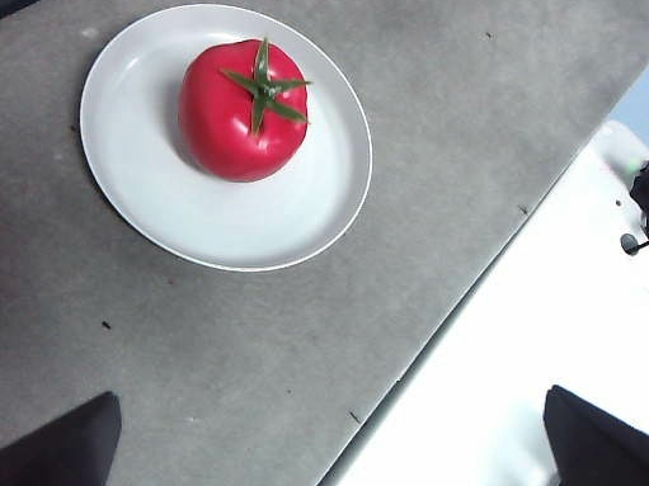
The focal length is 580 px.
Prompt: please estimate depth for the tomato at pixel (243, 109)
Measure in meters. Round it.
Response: 0.32 meters

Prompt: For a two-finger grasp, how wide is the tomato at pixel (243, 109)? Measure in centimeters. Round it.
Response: 7 centimeters

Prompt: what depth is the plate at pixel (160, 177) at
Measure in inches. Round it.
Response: 14 inches

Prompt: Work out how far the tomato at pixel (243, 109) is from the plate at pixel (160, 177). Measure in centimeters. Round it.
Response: 7 centimeters

